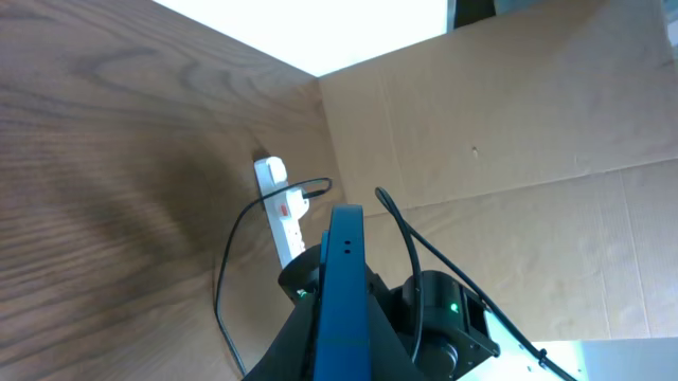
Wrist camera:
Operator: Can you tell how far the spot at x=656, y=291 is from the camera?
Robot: approximately 0.772 metres
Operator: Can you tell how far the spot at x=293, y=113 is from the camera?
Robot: approximately 0.771 metres
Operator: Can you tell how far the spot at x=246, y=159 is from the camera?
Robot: approximately 0.547 metres
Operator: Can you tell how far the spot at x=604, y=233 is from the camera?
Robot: approximately 0.787 metres
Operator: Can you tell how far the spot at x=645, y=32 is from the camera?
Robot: approximately 0.710 metres
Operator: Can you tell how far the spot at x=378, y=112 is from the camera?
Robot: approximately 0.919 metres
